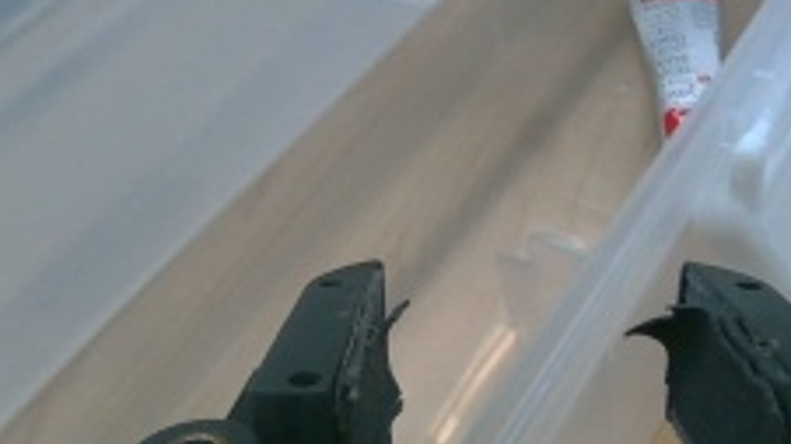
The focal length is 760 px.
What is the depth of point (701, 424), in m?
0.10
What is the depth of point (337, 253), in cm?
25.6
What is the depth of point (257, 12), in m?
0.34
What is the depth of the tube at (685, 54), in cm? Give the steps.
True size ≈ 2.4 cm
Endpoints: (648, 64), (719, 46)
Size in the image = √((719 − 648)² + (64 − 46)²) = 73 px
Depth = focal length × true size / size in the image = 760 × 2.4 / 73 = 25.0 cm
